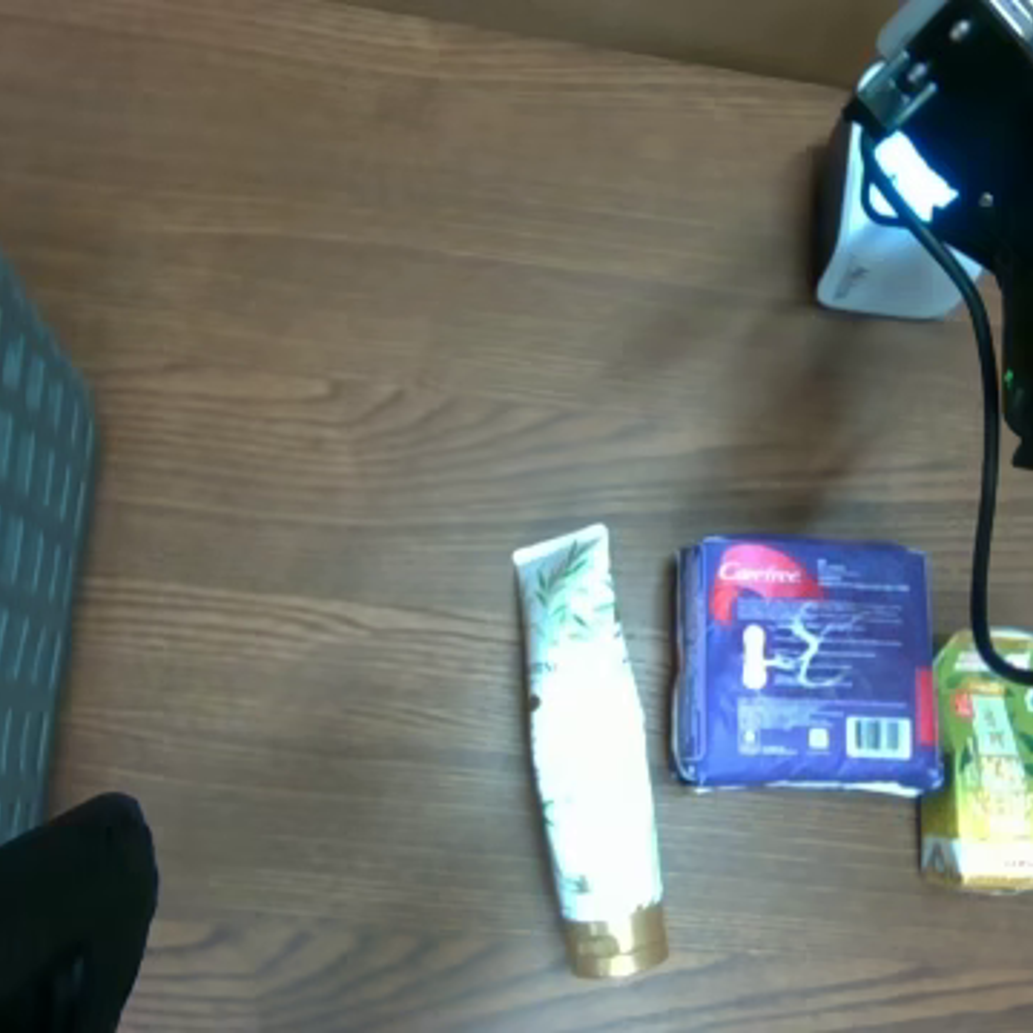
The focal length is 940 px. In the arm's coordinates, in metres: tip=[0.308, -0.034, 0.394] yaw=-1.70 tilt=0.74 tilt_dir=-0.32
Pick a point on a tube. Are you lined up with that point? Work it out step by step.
Tube: at (586, 733)
Going straight down, the gripper lands at: (491, 789)
Gap right in the picture ≈ 0.043 m
Gap up in the picture ≈ 0.028 m
Picture right, in the arm's axes = (cos(yaw), sin(yaw)) = (cos(-1.70), sin(-1.70)) = (-0.129, -0.992)
Picture up, in the arm's axes = (-sin(yaw), cos(yaw)) = (0.992, -0.129)
Move = gap right × picture right + gap up × picture up = 0.043 × (-0.129, -0.992) + 0.028 × (0.992, -0.129) = (0.022, -0.046) m
Goal = tip + move = (0.308, -0.034) + (0.022, -0.046) = (0.330, -0.080) m
Distance to move = √(0.022² + (-0.046)²) = 0.051 m
Lined up (within 0.02 m)? 0.051 ≥ 0.02, so no
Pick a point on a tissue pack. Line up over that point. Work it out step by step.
Tissue pack: at (804, 684)
Going straight down, the gripper lands at: (491, 789)
Gap right in the picture ≈ 0.149 m
Gap up in the picture ≈ 0.052 m
Picture right, in the arm's axes = (cos(yaw), sin(yaw)) = (cos(-1.70), sin(-1.70)) = (-0.129, -0.992)
Picture up, in the arm's axes = (-sin(yaw), cos(yaw)) = (0.992, -0.129)
Move = gap right × picture right + gap up × picture up = 0.149 × (-0.129, -0.992) + 0.052 × (0.992, -0.129) = (0.032, -0.155) m
Goal = tip + move = (0.308, -0.034) + (0.032, -0.155) = (0.340, -0.189) m
Distance to move = √(0.032² + (-0.155)²) = 0.158 m
Lined up to begin with (within 0.02 m)? 0.158 ≥ 0.02, so no
